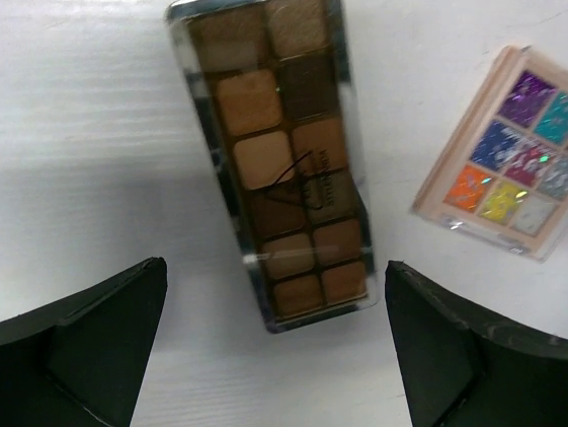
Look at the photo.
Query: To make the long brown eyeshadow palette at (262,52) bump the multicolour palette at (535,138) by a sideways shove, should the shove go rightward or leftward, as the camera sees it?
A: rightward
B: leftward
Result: A
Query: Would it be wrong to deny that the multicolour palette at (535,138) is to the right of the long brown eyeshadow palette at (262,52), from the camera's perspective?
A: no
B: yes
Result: B
